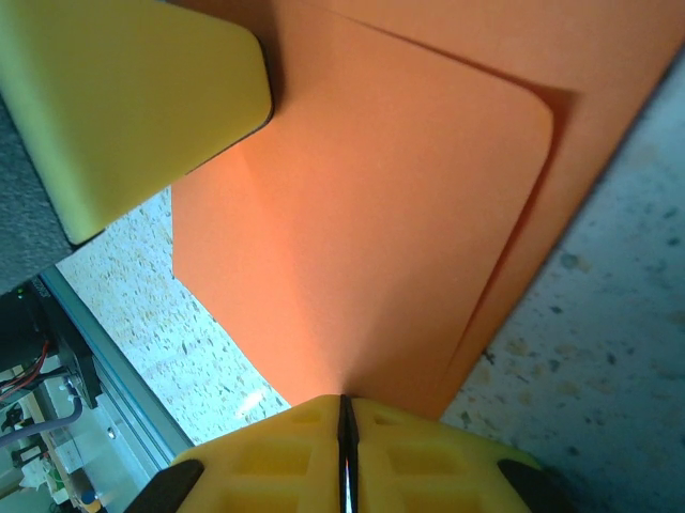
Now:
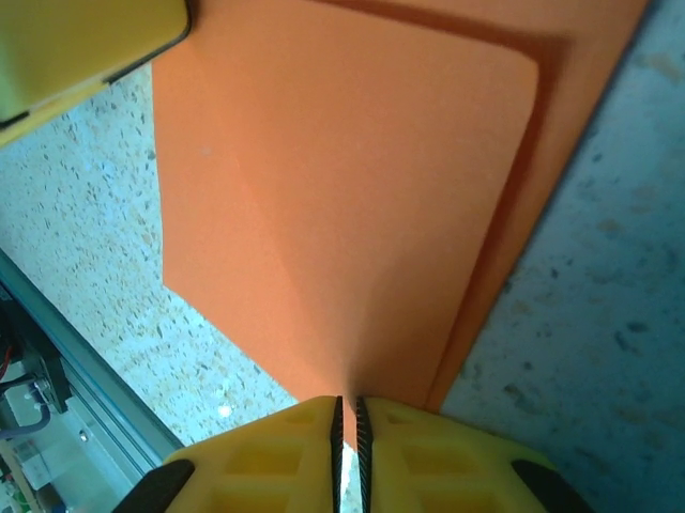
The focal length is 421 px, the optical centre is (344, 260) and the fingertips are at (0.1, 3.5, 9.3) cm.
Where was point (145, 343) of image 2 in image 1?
[170, 356]
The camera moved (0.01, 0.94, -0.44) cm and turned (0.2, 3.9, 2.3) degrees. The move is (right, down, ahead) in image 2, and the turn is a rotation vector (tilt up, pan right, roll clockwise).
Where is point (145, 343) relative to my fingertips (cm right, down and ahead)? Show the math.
Match in image 1: (170, 356)
Lens distortion: small
With the camera's turn undone = (170, 356) rotated by (-0.2, -3.9, -2.3) degrees = (139, 368)
Shift in y = 368 - 343 = 25 px
Pixels from centre = 368 - 260 = 108 px
Depth = (focal length × move down - pixels from centre × move ahead) / shift = (421 × 0.94 - 108 × (-0.44)) / 25 = (395.74 - (-47.52)) / 25 = 443.26 / 25 = 17.7 cm
Right of the camera = (x - centre x) × depth / focal length = (145 - 344) × 17.7 / 421 = -8.4 cm
Down from the camera = (y - centre y) × depth / focal length = (343 - 260) × 17.7 / 421 = 3.5 cm
Offset = (right, down, depth) - fingertips = (-8.4, 3.5, 17.7) - (0.1, 3.5, 9.3) = (-8.5, 0.0, 8.4) cm
Would closing now pinch that exact spot? no
